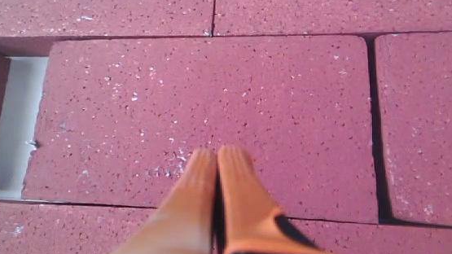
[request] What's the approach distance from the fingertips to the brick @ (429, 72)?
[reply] Approx. 5.2 in.
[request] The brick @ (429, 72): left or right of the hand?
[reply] Right, no doubt.
